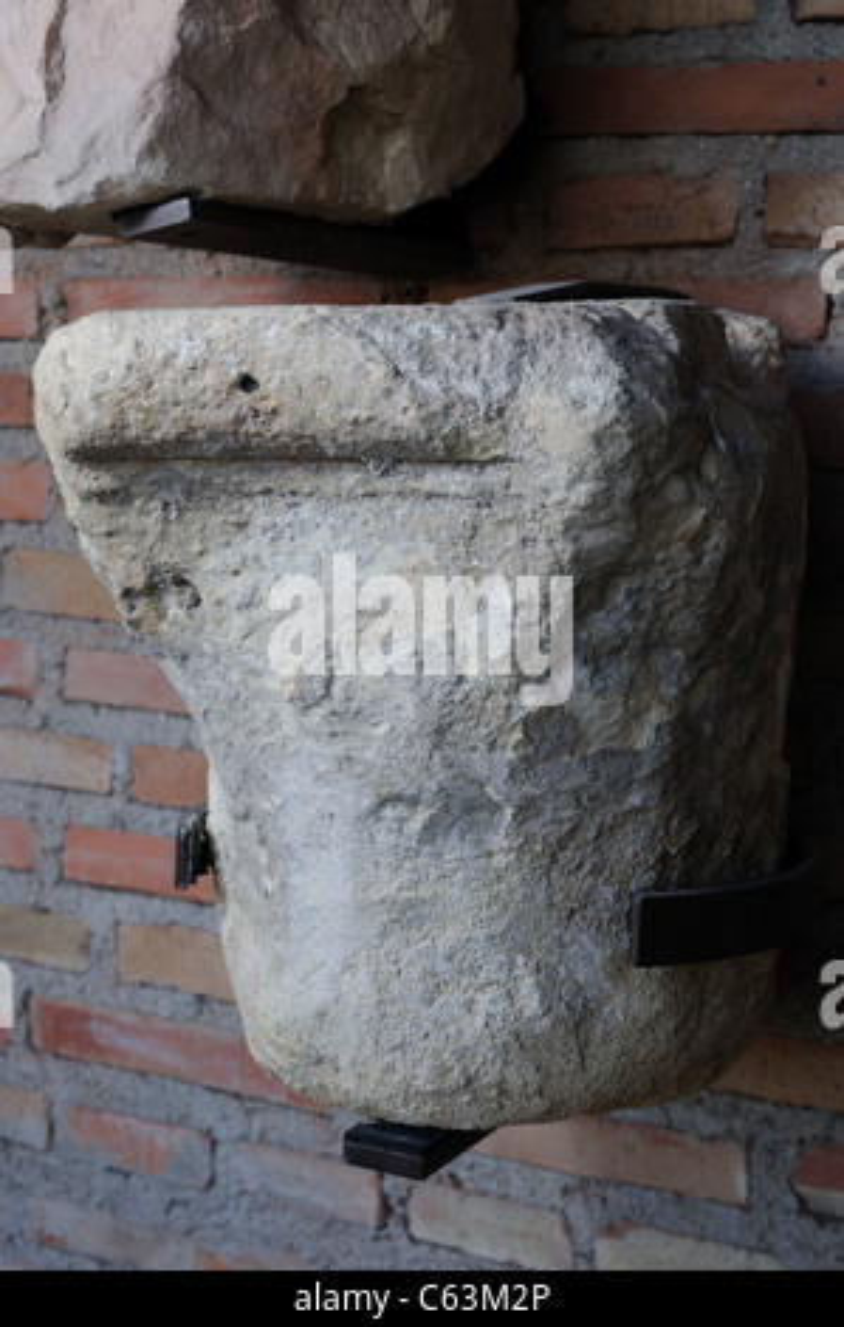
Prompt: The brick near (715, 292) vs the pale grey stone near (461, 783), which is nearer the lens?
(A) the pale grey stone
(B) the brick
Response: A

Prompt: Checking: how far is the black metal support near (309, 238) from my camera right now?
(A) 328 cm
(B) 169 cm
Response: B

Prompt: Please tell me the depth of the metal mounting plate near (726, 916) as seen from the camera.
(A) 150 cm
(B) 101 cm
(C) 67 cm
Response: A

Prompt: How far is the surface at (464, 704) from me, looking through this camera?
(A) 233 cm
(B) 144 cm
Response: B

Prompt: Which is closer: the surface at (512, 156), the surface at (616, 930)?
(A) the surface at (512, 156)
(B) the surface at (616, 930)
Response: B

Prompt: Distance of the surface at (464, 704) relative to the surface at (616, 930)?
(A) 29 cm
(B) 17 cm
(C) 9 cm
Response: B

Prompt: What's the depth to the surface at (7, 148)?
(A) 230 cm
(B) 161 cm
Response: B

